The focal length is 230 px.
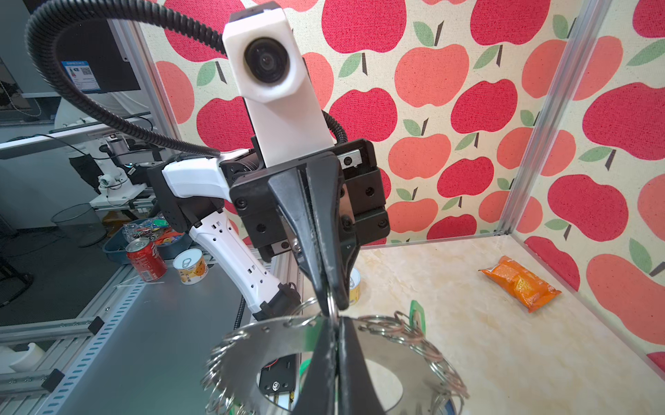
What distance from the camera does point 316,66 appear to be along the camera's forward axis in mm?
551

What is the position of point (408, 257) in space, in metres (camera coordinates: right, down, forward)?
(0.228, 0.175, 0.731)

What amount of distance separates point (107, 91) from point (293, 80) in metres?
0.82

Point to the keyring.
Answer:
(274,345)

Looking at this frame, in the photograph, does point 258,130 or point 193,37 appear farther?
point 258,130

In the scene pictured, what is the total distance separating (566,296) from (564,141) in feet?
1.26

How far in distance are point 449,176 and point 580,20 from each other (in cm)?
44.0

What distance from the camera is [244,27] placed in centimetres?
10.9

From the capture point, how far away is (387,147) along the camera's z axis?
2.186 feet

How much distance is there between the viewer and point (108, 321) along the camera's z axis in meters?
0.59

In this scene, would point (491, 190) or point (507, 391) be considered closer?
point (507, 391)

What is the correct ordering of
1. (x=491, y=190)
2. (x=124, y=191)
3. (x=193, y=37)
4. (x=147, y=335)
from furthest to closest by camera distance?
1. (x=124, y=191)
2. (x=491, y=190)
3. (x=147, y=335)
4. (x=193, y=37)

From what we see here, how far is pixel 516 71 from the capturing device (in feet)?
1.97

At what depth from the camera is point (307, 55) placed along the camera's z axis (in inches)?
21.17

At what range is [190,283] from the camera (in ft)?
2.22

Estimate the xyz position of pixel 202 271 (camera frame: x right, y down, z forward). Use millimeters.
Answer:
(-395, 204, 690)

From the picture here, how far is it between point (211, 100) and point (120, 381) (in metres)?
0.61

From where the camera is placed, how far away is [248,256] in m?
0.45
